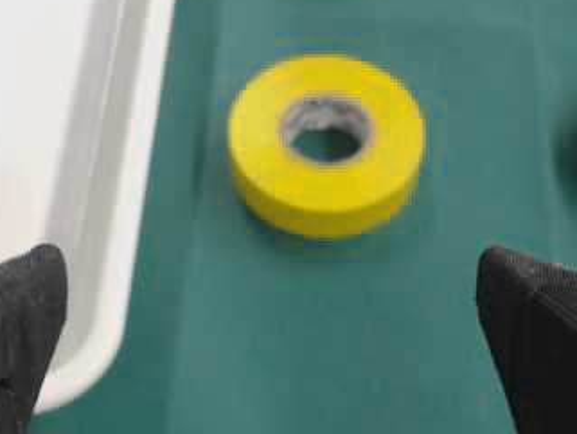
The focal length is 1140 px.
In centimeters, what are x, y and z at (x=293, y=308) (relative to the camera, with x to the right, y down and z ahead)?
(0.2, 3.3, 41.6)

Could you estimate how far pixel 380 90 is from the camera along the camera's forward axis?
449mm

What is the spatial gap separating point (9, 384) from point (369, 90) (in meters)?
0.32

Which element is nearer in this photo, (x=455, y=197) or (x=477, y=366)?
(x=477, y=366)

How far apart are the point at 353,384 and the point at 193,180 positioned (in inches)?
4.14

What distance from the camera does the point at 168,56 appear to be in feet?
1.58

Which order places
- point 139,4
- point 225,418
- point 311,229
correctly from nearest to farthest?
point 225,418 < point 311,229 < point 139,4

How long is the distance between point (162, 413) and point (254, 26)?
18.3 cm

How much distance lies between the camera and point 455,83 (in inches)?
18.82

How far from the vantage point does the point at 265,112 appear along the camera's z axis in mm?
442

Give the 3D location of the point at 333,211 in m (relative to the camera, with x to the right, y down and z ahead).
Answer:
(0.016, -0.002, 0.418)

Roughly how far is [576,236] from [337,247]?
0.09 meters

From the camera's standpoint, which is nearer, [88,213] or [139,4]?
[88,213]

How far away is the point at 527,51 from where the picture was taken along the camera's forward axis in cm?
48.9

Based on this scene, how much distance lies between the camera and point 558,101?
0.47m

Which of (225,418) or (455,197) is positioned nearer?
(225,418)

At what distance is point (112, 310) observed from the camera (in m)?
0.37

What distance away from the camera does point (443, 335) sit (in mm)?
411

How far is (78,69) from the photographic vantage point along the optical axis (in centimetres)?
47.5

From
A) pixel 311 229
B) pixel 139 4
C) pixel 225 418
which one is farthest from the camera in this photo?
pixel 139 4

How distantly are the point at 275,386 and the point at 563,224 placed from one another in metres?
0.13

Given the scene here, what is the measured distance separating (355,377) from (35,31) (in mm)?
207

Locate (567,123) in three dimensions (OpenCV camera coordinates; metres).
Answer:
(0.113, -0.038, 0.468)
